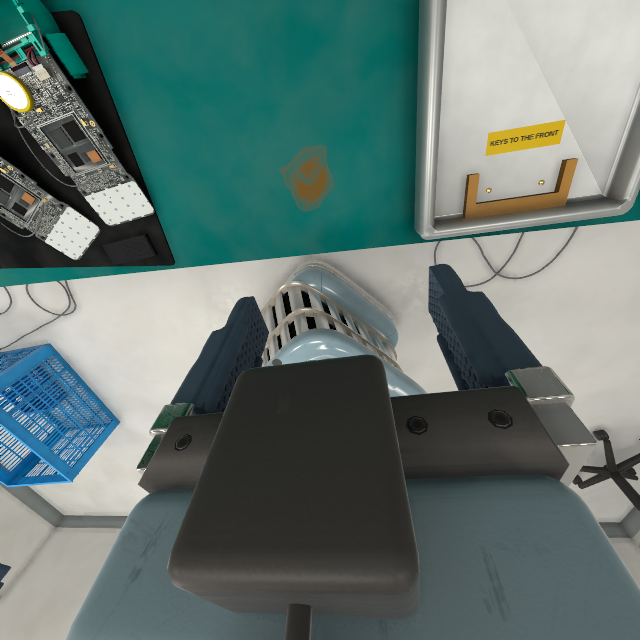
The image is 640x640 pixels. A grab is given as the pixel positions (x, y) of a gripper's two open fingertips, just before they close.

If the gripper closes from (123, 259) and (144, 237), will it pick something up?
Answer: No

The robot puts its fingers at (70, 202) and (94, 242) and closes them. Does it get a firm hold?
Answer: No

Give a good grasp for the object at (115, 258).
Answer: [[118, 227], [143, 270]]

